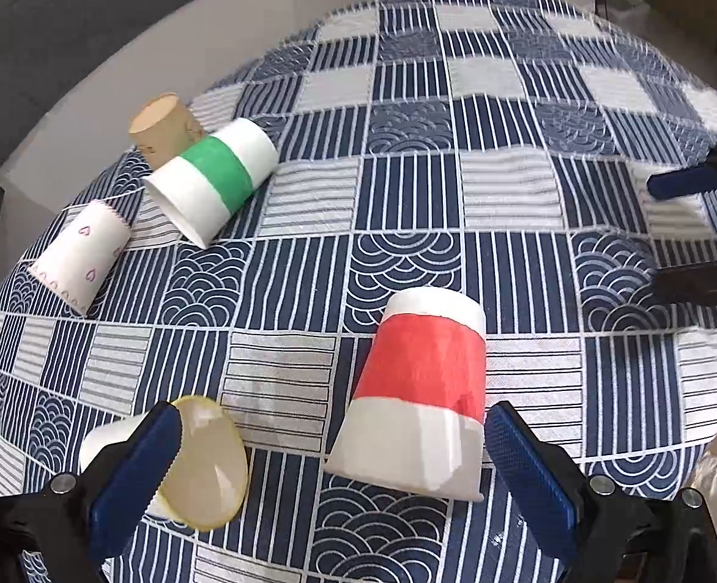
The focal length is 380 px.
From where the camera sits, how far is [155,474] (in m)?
0.08

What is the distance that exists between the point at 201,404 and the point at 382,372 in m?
0.10

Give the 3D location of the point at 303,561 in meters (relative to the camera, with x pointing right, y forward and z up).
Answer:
(-0.028, 0.173, -0.154)

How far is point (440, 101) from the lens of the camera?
0.30 metres

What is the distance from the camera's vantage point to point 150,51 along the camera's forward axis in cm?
70.0

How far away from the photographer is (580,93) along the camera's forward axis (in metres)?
0.28

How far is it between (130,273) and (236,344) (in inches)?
5.63

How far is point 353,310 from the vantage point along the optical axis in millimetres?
235

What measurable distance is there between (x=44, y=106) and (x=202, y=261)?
854 mm

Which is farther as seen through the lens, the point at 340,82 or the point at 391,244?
the point at 340,82

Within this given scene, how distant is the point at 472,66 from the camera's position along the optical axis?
1.053 ft

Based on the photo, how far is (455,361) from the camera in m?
0.15

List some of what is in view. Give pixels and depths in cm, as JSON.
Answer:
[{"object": "green-banded cup", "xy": [210, 176], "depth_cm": 24.1}, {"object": "red-banded cup", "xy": [417, 390], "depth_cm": 14.4}, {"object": "brown cup", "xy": [161, 128], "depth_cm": 24.4}, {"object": "yellow-bottomed cup", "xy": [203, 470], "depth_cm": 18.1}, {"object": "heart-print cup", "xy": [85, 256], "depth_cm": 25.3}, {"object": "blue patterned tablecloth", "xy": [393, 207], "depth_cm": 26.2}]

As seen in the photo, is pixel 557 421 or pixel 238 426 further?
pixel 238 426

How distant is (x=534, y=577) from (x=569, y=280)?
7.07 inches

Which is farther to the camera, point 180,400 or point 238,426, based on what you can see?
point 238,426

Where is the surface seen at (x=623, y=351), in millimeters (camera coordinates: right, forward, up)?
(164, 188, -35)

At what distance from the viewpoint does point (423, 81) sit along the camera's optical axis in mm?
322
